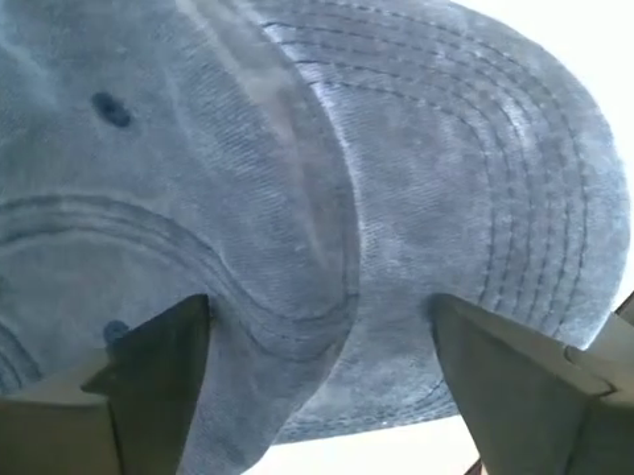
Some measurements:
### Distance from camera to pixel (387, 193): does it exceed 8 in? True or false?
false

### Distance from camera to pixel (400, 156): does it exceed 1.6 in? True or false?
true

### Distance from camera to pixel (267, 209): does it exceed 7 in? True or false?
false

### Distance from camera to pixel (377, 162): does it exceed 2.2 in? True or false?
true

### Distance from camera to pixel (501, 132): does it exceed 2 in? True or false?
true

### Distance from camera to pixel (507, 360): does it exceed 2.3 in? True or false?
true

